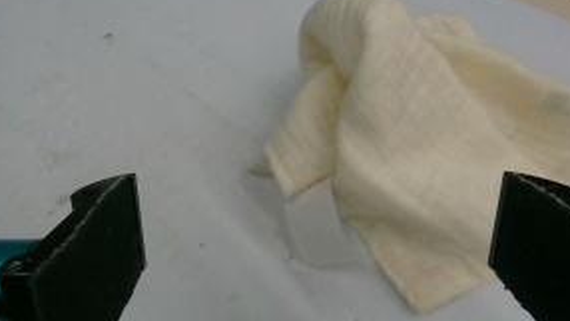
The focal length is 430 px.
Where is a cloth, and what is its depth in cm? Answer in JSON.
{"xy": [421, 114], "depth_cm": 19.3}
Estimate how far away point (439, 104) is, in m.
0.20
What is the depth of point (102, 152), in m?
0.25
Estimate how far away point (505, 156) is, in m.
0.20
